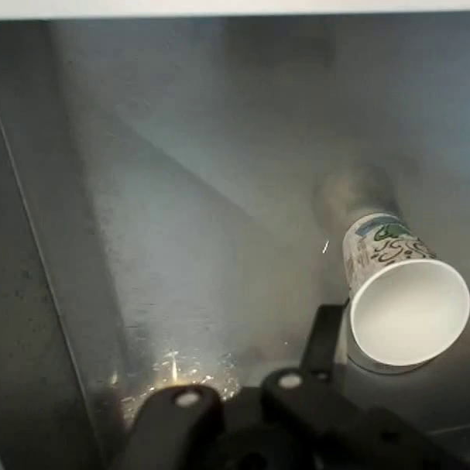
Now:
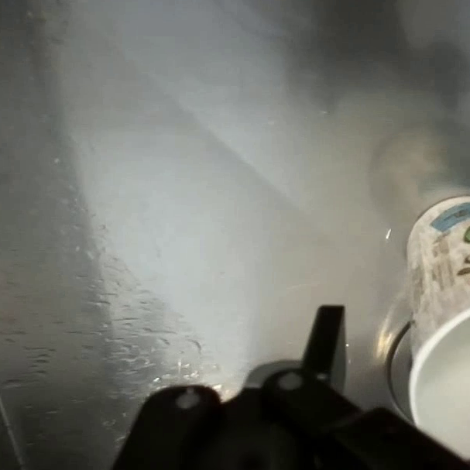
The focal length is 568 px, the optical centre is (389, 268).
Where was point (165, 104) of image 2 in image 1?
[187, 176]
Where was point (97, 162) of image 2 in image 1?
[145, 214]
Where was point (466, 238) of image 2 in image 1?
[375, 238]
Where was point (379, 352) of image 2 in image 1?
hidden
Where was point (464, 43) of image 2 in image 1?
[362, 125]
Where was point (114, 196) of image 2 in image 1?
[156, 234]
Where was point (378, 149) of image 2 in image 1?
[318, 190]
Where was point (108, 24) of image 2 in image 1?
[152, 134]
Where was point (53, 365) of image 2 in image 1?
[115, 351]
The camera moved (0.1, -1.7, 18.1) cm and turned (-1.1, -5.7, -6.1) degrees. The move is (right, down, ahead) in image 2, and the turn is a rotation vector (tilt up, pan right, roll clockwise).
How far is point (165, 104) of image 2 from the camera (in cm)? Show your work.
Match in image 1: (187, 176)
Lens distortion: small
With the camera's turn undone = (187, 176) rotated by (1.1, 5.7, 6.1) degrees = (259, 150)
Shift in x = 259 - 165 = 94 px
Pixels from centre = 259 - 389 = -130 px
Depth = (focal length * move right - pixels from centre * move ahead) / shift = (568 * 0.1 - (-130) * 18.1) / 94 = (56.8 - (-2353)) / 94 = 2409.8 / 94 = 25.6 cm
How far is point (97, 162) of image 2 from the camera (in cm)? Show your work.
Match in image 1: (145, 214)
Lens distortion: small
With the camera's turn undone = (145, 214) rotated by (1.1, 5.7, 6.1) degrees = (216, 183)
Shift in x = 216 - 97 = 119 px
Pixels from centre = 216 - 389 = -173 px
Depth = (focal length * move right - pixels from centre * move ahead) / shift = (568 * 0.1 - (-173) * 18.1) / 119 = (56.8 - (-3131.3)) / 119 = 3188.1 / 119 = 26.8 cm
